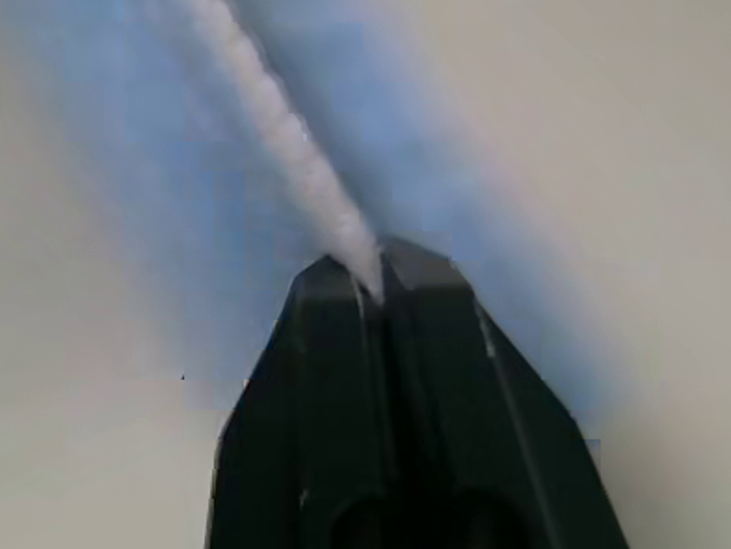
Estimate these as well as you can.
how far is it pixel (545,440) to pixel (393,347)
Use centimeters. Answer: 1.7
Say whether pixel (393,347) is located less than 5 cm from the camera that shot this. Reply YES or NO. Answer: NO
Calculate the distance from pixel (475,343) to pixel (376,402). Use centimeters. Answer: 1.1
What distance separates pixel (449,404) from the camera, in centimeters? Answer: 6.3
Pixel (545,440): less than 4 cm from camera? Reply YES or NO. Answer: NO
Check whether the distance from the camera to pixel (345,319) is below 2.9 cm. Reply YES or NO. Answer: NO
